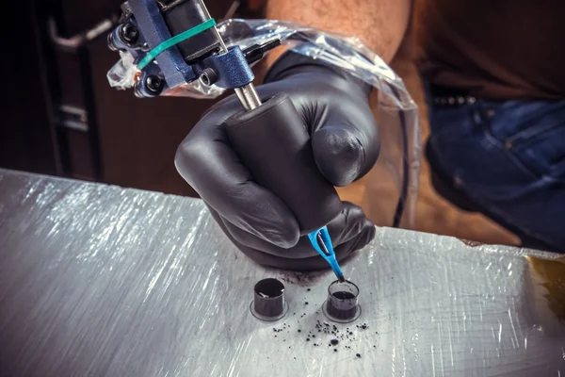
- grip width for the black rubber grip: 33 mm
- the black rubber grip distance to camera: 412 mm
